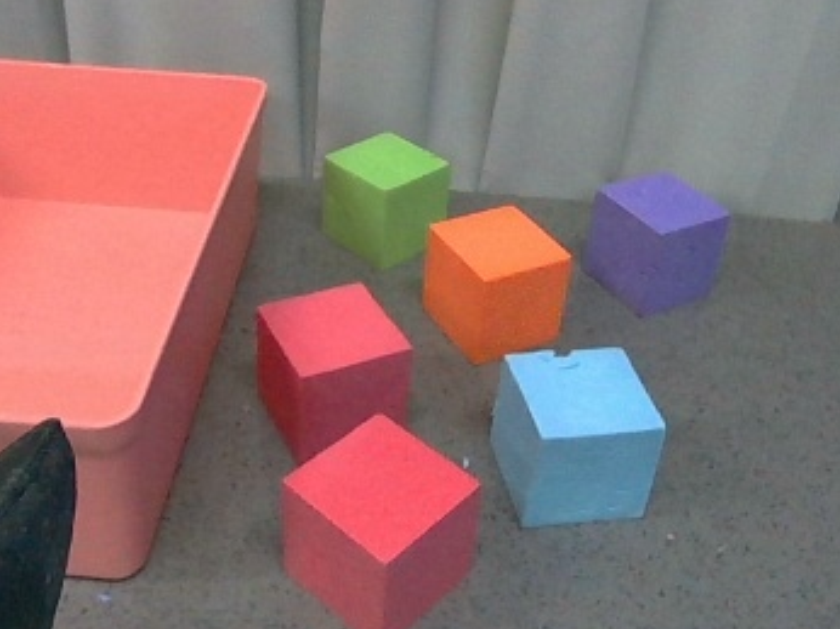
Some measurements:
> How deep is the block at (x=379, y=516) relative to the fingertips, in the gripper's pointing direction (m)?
0.208
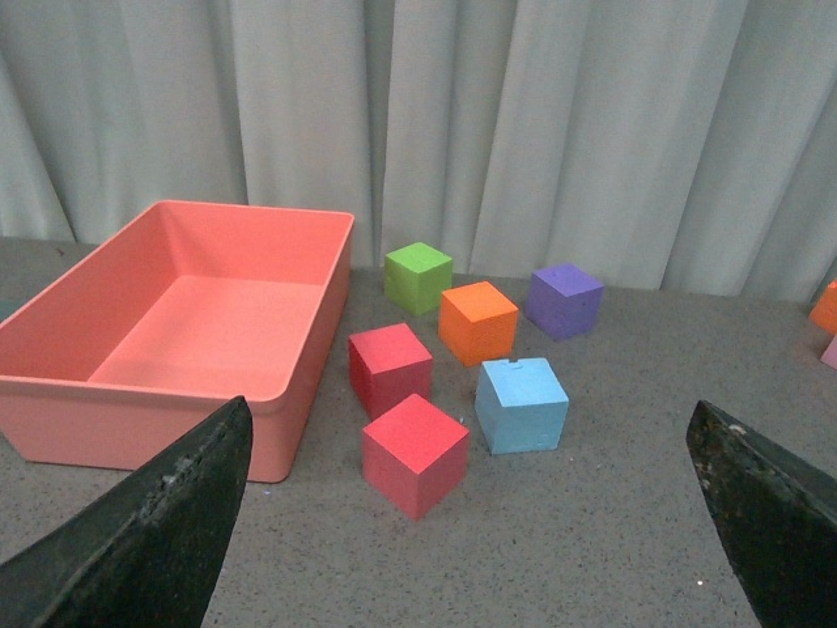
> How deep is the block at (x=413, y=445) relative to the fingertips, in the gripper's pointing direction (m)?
0.212
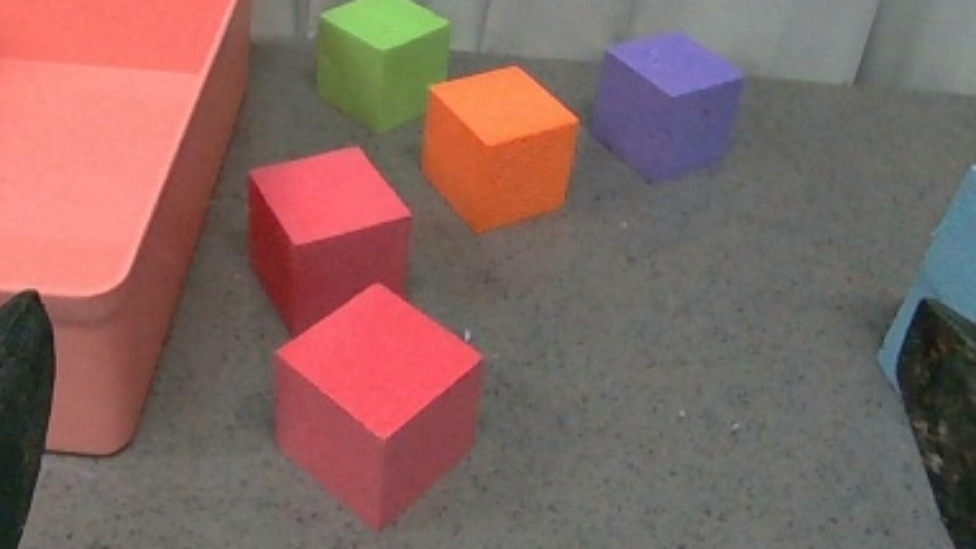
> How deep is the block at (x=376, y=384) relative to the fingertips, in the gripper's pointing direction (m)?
0.214
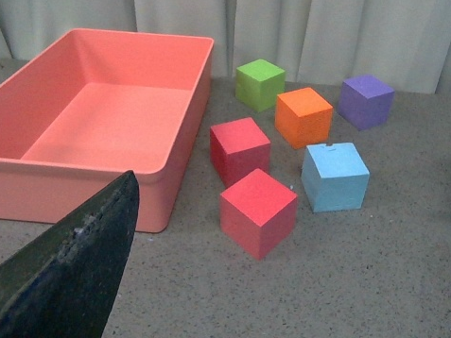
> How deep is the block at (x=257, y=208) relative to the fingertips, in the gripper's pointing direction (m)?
0.208
